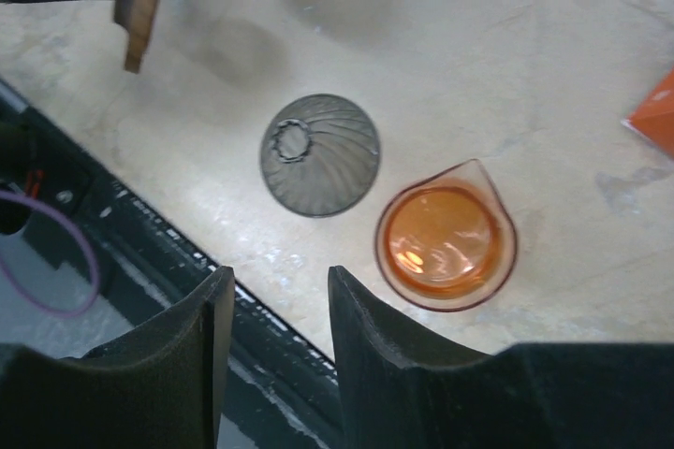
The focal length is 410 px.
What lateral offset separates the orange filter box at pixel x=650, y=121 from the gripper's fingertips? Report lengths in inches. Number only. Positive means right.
9.6
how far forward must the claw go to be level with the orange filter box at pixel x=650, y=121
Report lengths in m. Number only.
0.143
